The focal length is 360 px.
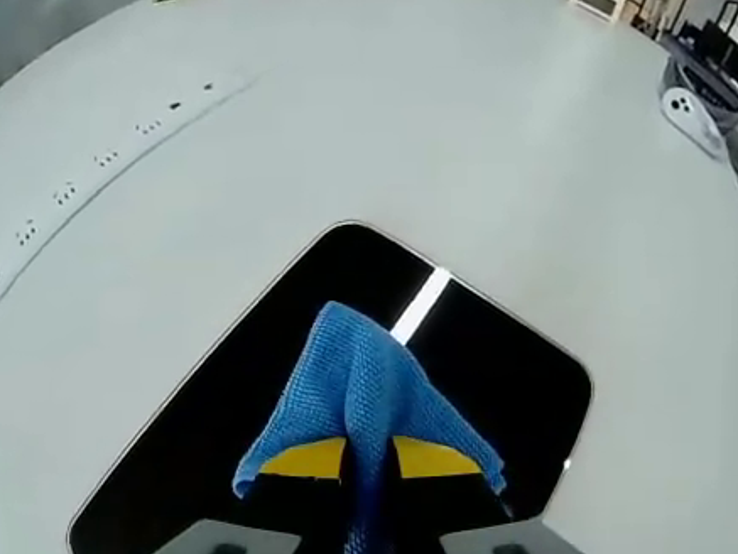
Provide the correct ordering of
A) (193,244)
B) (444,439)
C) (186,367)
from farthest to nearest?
(193,244) → (186,367) → (444,439)

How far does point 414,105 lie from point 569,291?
17.9 cm

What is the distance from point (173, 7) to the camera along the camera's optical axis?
0.413 metres

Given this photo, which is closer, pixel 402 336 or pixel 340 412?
pixel 340 412

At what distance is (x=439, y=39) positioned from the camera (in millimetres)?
344

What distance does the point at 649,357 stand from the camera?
0.547ft

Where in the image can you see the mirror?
(475, 350)

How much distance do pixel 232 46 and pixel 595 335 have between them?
1.352ft

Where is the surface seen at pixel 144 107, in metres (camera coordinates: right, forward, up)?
(-0.196, 0.242, 0.150)

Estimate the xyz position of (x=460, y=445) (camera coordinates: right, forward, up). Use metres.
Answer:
(0.032, 0.112, -0.058)

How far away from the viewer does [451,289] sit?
0.554 ft

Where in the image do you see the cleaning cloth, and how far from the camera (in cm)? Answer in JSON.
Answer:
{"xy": [369, 409], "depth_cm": 10.9}

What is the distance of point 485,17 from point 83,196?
0.571 meters

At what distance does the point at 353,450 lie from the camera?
0.342ft

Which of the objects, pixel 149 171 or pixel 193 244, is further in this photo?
pixel 149 171

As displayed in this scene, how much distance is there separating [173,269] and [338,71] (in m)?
0.222

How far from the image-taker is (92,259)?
16.4cm

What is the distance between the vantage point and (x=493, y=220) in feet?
0.667

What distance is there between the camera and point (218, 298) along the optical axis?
0.161m
